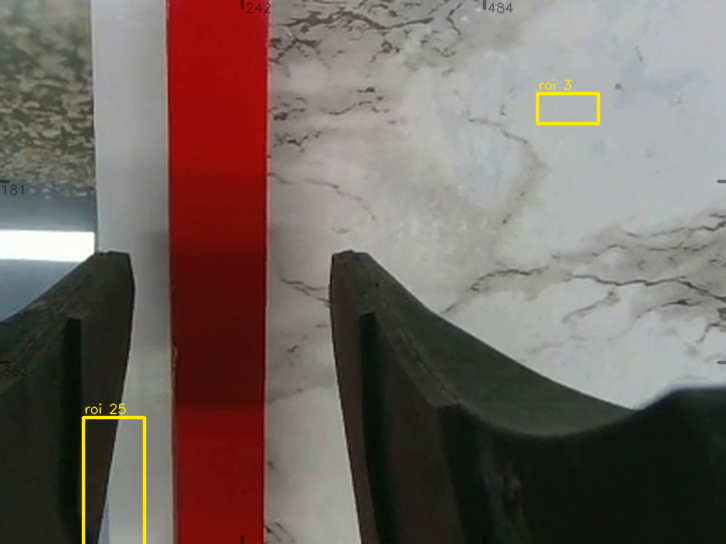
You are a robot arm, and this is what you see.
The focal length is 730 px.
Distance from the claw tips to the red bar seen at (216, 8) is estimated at 53 millimeters.
